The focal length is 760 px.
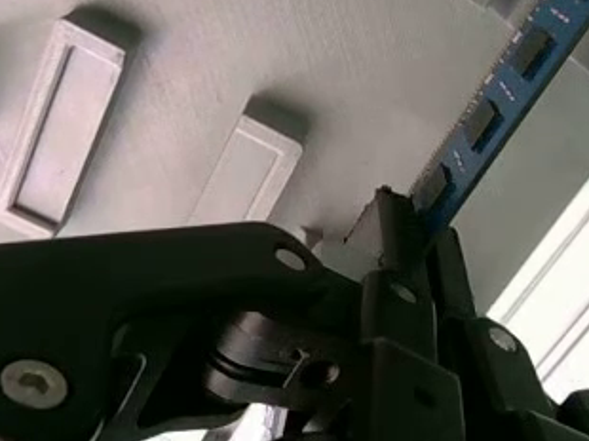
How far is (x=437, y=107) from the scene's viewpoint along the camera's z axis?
0.196 metres

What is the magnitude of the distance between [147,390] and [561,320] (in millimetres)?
160

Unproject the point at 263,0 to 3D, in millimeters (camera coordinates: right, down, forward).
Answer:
(-7, -52, 188)

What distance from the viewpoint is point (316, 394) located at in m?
0.107

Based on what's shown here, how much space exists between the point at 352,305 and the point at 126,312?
41mm

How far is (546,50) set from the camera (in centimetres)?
14.3

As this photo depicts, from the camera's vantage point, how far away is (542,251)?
0.712 feet

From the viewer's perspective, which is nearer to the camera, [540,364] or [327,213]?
[327,213]

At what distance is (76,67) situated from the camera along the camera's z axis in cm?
18.9

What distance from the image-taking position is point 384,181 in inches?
8.07

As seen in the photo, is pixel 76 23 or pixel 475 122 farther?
pixel 76 23

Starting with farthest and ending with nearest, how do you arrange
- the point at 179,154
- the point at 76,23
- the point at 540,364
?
the point at 540,364 → the point at 179,154 → the point at 76,23

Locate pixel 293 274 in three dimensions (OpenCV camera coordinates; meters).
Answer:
(0.000, 0.008, 0.114)

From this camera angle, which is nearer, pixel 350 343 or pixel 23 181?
pixel 350 343

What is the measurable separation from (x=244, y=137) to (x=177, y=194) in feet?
0.097

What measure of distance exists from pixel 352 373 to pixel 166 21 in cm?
12.1

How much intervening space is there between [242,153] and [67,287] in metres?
0.107

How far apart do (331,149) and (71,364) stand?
13.0 centimetres

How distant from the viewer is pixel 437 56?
0.190m

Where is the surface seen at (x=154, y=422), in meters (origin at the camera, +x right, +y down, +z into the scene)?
(-0.020, 0.028, 0.105)

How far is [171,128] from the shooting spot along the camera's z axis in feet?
0.665

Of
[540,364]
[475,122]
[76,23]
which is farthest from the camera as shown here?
[540,364]

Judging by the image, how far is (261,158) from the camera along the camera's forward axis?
194 millimetres
